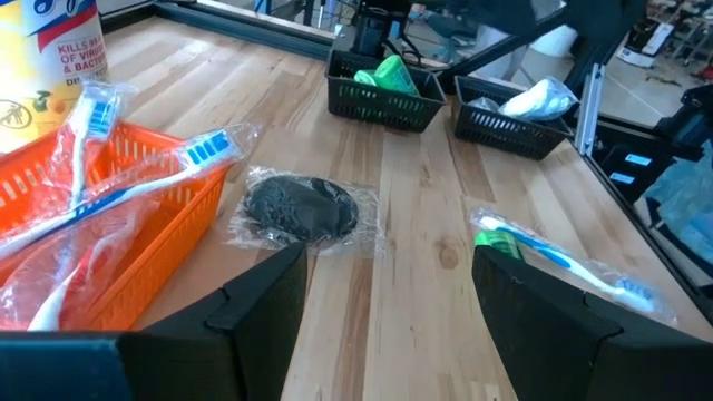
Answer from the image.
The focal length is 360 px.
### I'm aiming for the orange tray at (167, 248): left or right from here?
left

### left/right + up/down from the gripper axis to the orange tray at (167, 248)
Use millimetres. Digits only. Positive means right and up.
(-121, -40)

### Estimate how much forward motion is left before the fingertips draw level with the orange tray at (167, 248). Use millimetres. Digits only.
89

